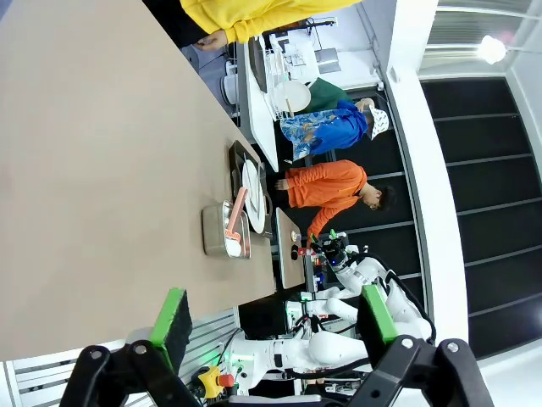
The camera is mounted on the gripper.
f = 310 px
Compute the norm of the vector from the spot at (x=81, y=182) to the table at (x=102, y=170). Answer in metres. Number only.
0.04
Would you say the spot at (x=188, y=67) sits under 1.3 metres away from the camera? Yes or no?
yes
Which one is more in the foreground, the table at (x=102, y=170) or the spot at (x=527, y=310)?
table at (x=102, y=170)
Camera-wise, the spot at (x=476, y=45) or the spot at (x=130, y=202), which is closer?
spot at (x=130, y=202)
